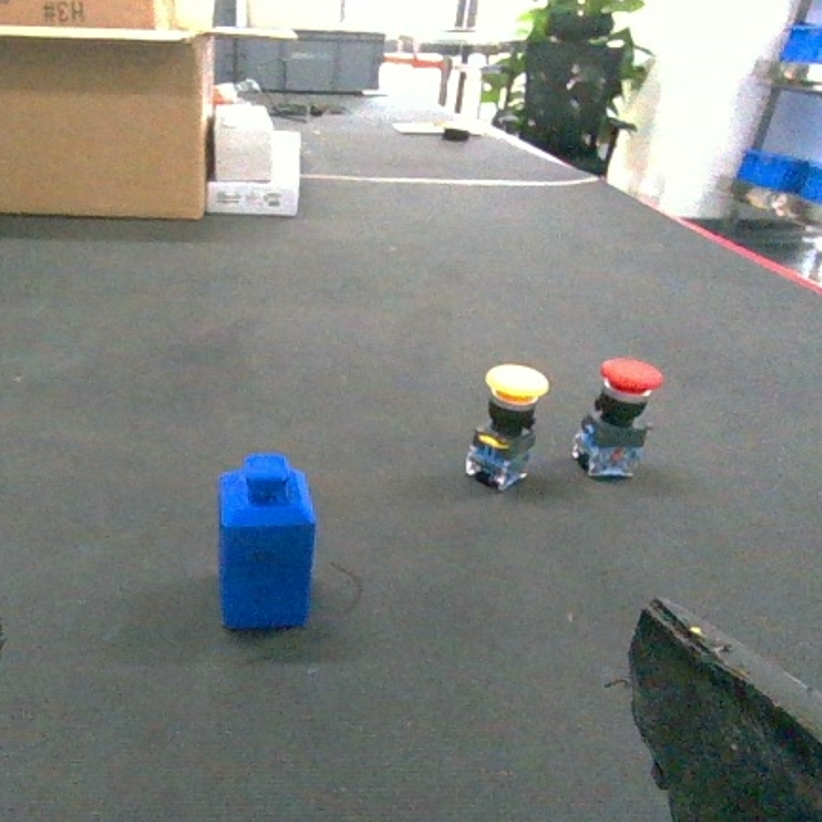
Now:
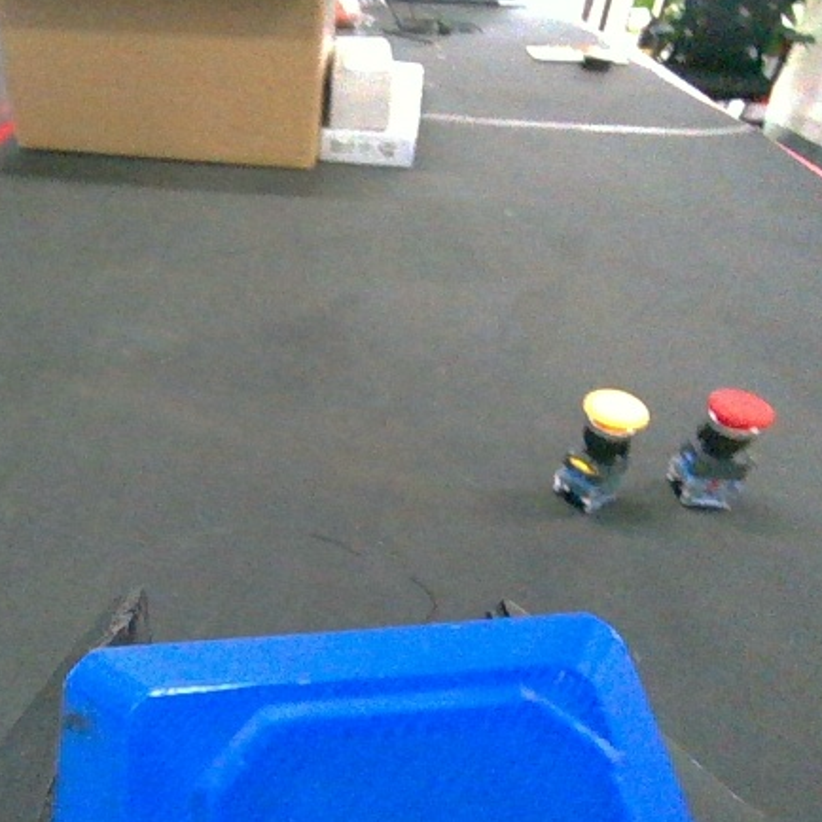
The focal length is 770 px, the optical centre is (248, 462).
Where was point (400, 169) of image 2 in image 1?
[286, 217]
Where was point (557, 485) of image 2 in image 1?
[469, 468]
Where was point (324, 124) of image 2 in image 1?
[210, 177]
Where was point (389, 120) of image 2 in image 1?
[272, 172]
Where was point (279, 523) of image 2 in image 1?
[189, 523]
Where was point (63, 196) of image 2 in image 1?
out of view
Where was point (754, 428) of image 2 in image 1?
[648, 391]
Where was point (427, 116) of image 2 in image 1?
[306, 176]
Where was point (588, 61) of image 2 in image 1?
[448, 132]
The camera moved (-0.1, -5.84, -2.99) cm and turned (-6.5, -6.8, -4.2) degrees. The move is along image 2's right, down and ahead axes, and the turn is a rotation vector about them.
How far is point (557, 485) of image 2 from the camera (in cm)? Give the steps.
Same point in image 1: (469, 468)
Lens distortion: small
With the camera's turn undone = (469, 468) rotated by (6.5, 6.8, 4.2) degrees = (575, 399)
Parallax in y = 399 - 485 = -86 px
Pixels from centre = 399 - 462 = -63 px
Depth = (focal length · move down - pixels from centre · move ahead) / parallax = (770 · (-5.84) - (-63) · (-2.99)) / (-86) = (-4496.8 - 188.37) / (-86) = -4685.17 / (-86) = 54.5 cm
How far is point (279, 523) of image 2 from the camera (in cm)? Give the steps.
Same point in image 1: (189, 523)
Lens distortion: small
With the camera's turn undone = (189, 523) rotated by (6.5, 6.8, 4.2) degrees = (279, 434)
Parallax in y = 434 - 523 = -89 px
Pixels from centre = 434 - 462 = -28 px
Depth = (focal length · move down - pixels from centre · move ahead) / parallax = (770 · (-5.84) - (-28) · (-2.99)) / (-89) = (-4496.8 - 83.72) / (-89) = -4580.52 / (-89) = 51.5 cm
